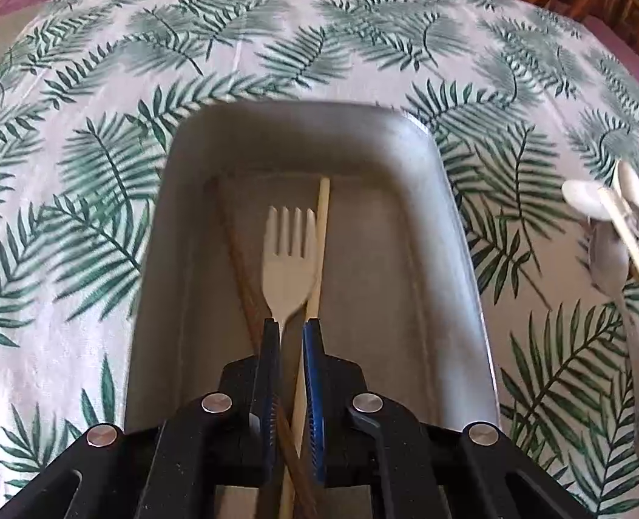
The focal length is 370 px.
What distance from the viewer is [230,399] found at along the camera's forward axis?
0.080 metres

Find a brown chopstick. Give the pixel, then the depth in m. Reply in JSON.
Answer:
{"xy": [235, 249], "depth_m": 0.184}

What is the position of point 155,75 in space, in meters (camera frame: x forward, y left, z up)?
(0.255, 0.131, 0.148)

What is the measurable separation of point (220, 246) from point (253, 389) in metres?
0.111

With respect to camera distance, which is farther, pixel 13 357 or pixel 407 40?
pixel 407 40

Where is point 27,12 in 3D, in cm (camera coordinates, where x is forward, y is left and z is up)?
(33.7, 43.8, 37.1)

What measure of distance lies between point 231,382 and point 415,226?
0.136 metres

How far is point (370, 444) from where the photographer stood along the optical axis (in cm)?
7.4

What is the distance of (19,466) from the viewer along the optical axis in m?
0.115

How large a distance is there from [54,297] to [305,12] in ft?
1.139

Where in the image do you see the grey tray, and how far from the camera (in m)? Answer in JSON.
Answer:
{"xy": [449, 249], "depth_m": 0.150}

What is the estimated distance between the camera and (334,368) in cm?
9.4

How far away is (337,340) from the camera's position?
0.170 meters

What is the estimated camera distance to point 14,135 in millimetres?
213

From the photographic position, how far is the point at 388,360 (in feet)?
0.551

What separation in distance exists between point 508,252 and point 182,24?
0.352 m

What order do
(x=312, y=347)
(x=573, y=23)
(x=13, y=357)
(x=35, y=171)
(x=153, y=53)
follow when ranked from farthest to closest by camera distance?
1. (x=573, y=23)
2. (x=153, y=53)
3. (x=35, y=171)
4. (x=13, y=357)
5. (x=312, y=347)

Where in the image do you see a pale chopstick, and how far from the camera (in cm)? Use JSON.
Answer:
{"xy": [321, 238], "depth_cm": 18.8}

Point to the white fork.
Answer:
[289, 249]

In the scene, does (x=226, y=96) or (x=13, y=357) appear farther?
(x=226, y=96)

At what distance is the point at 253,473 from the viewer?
0.219 ft
